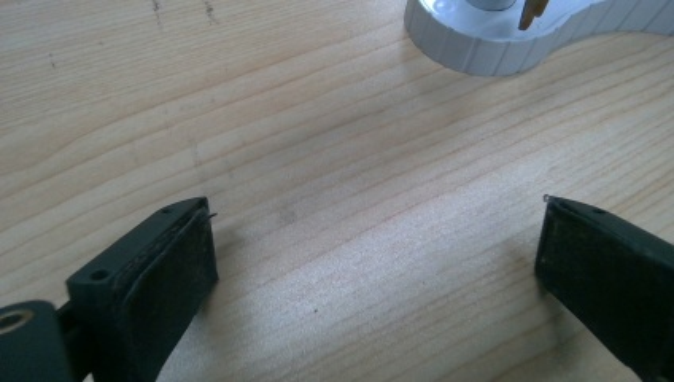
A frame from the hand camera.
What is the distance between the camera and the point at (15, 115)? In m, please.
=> 0.120 m
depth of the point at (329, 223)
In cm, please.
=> 10.2 cm
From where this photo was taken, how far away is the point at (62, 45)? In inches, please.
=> 5.3 in
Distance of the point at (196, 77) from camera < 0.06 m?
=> No
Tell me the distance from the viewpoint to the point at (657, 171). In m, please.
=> 0.109 m
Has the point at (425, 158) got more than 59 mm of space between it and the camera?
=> Yes
